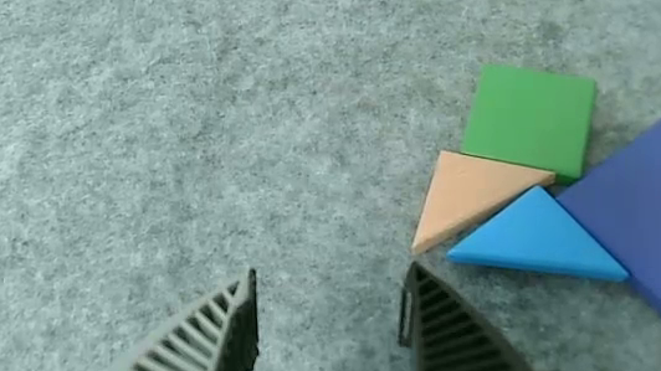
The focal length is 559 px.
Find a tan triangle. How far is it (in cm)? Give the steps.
Location: (471, 196)
Edge pixels: (448, 151), (485, 217)
Apparent span = √((485 − 448)² + (217 − 151)²) = 76 px
Physical span ≈ 2.2 cm
Distance from the camera = focal length × physical span / apparent span = 559 × 2.2 / 76 = 16.2 cm
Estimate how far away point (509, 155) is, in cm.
16.3
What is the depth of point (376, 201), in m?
0.176
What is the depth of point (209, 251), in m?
0.181
